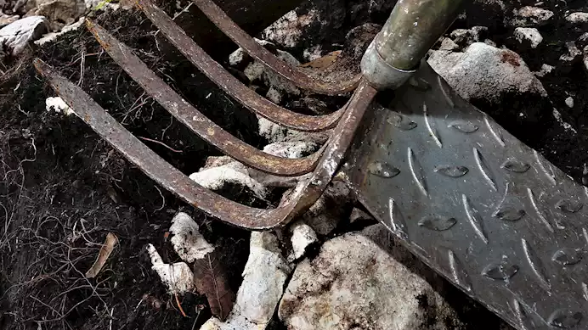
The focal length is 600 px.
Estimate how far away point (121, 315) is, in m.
0.434
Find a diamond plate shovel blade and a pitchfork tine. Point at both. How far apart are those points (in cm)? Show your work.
Diamond plate shovel blade: at (505, 229), depth ≈ 39.1 cm
Pitchfork tine: at (197, 190), depth ≈ 43.6 cm
Offset in the image plane ≈ 20.6 cm
Depth offset = 43.6 - 39.1 = 4.5 cm
Straight-line distance = √(offset in the image plane² + depth offset²) = √(20.6² + 4.5²) = 21.1 cm
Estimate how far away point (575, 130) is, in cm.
47.0
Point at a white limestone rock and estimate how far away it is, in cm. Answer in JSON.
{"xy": [362, 299], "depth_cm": 39.3}
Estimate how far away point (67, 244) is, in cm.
47.3
